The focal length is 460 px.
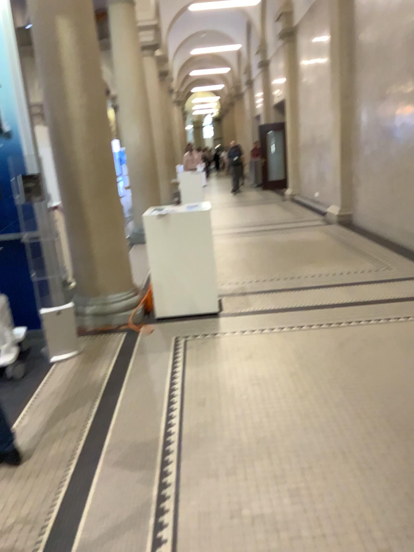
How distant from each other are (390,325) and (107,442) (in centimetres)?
242

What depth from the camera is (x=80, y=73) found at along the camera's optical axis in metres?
3.75

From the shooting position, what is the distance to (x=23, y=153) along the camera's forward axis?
3699 millimetres

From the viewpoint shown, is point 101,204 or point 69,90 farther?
point 101,204

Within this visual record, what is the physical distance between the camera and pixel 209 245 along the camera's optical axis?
4.09 metres

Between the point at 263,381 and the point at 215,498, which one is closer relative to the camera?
the point at 215,498

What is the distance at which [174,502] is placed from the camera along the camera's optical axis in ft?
6.61

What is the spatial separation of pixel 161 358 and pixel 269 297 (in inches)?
60.5

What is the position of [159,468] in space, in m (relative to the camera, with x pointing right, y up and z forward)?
(-0.24, -0.95, 2.24)

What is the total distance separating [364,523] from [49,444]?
165cm

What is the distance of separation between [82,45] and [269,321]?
110 inches

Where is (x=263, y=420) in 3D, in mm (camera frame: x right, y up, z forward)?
(310, -821, 2559)

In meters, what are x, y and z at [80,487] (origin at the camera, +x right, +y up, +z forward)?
(-0.61, -1.01, 2.16)

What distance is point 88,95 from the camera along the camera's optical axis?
12.5 ft

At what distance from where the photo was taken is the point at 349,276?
4875 mm

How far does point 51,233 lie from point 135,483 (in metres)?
2.18

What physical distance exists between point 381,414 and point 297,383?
0.56 meters

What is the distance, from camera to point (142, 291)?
452cm

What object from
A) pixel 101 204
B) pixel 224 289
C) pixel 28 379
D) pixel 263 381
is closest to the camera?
pixel 263 381

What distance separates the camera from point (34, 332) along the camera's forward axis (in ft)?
13.2

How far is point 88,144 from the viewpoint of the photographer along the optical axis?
3.88 metres

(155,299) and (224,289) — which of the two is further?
(224,289)

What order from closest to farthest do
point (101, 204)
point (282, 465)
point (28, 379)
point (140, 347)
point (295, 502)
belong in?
point (295, 502)
point (282, 465)
point (28, 379)
point (140, 347)
point (101, 204)
